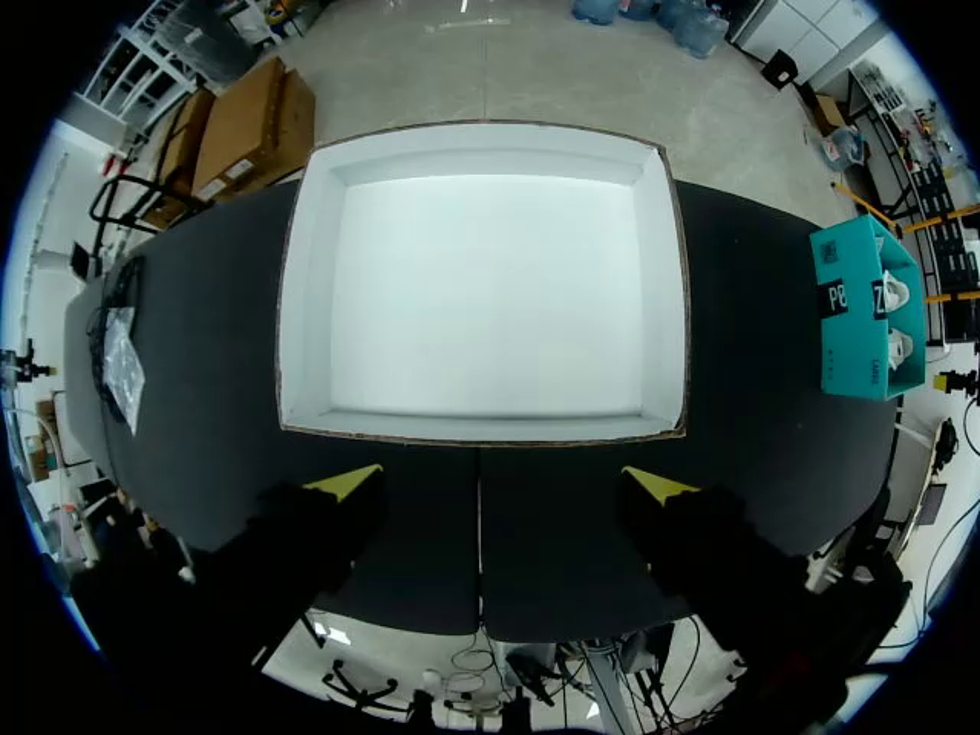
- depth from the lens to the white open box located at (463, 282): 35cm
